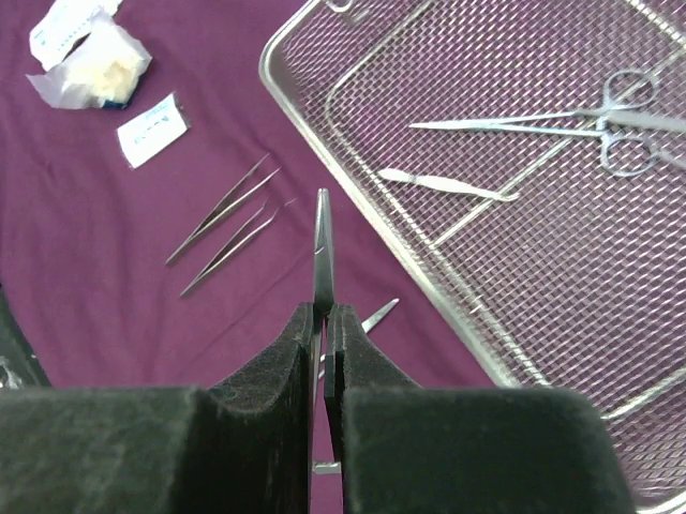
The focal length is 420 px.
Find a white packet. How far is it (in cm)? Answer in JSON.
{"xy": [101, 74], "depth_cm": 38.6}
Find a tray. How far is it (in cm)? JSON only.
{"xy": [558, 283], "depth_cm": 27.9}
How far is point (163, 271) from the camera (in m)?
0.368
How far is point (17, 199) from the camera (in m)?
0.425
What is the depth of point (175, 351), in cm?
35.7
